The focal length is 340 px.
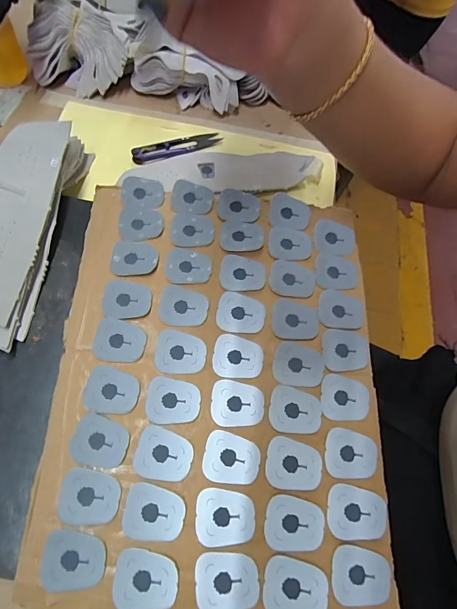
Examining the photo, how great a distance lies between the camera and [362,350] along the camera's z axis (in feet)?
0.95

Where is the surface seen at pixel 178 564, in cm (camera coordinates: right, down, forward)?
(-3.2, 16.3, 19.6)

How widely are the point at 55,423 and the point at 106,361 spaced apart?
0.06m

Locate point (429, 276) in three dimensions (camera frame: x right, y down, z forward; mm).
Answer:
(723, -91, 1377)

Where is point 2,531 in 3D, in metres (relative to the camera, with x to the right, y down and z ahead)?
(-0.146, 0.147, 0.190)

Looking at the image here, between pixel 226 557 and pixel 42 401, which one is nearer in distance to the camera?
pixel 226 557

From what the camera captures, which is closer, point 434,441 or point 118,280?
point 118,280

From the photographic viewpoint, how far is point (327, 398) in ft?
0.86

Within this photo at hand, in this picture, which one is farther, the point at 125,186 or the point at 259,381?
the point at 125,186

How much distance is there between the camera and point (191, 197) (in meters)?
0.33

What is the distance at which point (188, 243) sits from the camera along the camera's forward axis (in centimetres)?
30.4

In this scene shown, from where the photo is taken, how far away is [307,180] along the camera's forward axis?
1.309ft

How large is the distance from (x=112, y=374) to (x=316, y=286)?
18.5 cm

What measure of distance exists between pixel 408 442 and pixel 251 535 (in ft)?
0.63

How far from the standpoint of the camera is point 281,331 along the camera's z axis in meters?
0.28

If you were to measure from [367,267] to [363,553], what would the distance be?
50.42 inches

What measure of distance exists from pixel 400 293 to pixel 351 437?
4.006ft

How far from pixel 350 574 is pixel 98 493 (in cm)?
17.1

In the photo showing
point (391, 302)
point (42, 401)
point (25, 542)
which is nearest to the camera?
point (25, 542)

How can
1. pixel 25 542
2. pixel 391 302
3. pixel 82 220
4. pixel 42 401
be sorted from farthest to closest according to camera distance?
pixel 391 302
pixel 82 220
pixel 42 401
pixel 25 542

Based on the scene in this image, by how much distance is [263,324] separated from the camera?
28.1 centimetres

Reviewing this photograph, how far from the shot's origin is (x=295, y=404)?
0.842ft

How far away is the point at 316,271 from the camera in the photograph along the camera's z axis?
12.36 inches
